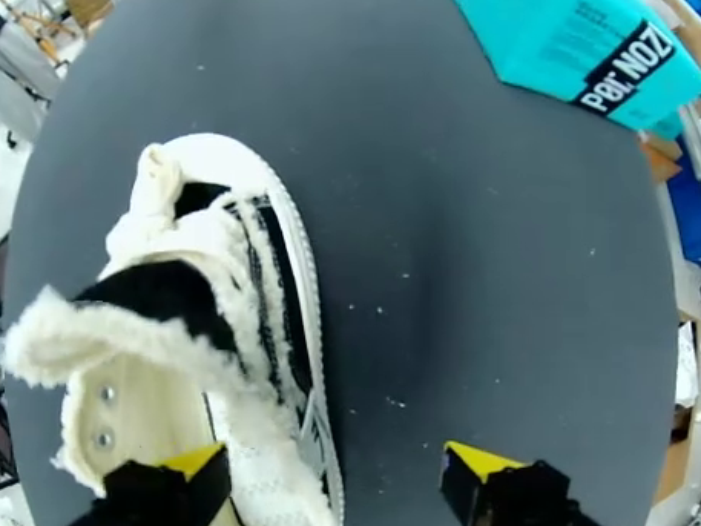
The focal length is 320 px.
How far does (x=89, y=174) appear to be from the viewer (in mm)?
202

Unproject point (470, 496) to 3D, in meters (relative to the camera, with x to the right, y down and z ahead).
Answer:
(0.035, 0.063, 0.068)

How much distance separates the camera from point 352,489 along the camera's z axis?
6.30 inches

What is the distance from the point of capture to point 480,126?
224mm

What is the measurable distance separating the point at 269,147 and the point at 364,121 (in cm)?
6.9

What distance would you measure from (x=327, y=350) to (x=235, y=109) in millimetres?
190

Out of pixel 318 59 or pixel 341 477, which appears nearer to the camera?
pixel 341 477

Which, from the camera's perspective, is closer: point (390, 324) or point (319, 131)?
point (390, 324)

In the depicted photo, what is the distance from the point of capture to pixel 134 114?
21.7cm

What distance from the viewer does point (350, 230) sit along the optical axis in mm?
197

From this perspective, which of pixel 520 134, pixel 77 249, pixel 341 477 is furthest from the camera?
pixel 520 134

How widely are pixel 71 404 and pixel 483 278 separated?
22.6 cm

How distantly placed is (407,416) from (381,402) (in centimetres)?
1.9

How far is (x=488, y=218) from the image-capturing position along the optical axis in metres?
0.20

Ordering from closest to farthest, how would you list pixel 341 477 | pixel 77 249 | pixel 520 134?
pixel 341 477 → pixel 77 249 → pixel 520 134

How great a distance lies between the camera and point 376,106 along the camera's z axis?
221 mm

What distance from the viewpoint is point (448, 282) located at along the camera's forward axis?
0.19 meters

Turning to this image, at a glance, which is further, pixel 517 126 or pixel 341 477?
pixel 517 126

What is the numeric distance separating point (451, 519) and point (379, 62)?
0.35 meters

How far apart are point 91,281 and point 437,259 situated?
0.803ft

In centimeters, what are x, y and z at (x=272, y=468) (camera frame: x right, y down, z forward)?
(-4.4, 11.4, 15.0)

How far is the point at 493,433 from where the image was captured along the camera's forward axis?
0.17m

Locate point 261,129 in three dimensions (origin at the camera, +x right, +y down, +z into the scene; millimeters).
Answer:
(-61, -99, 212)
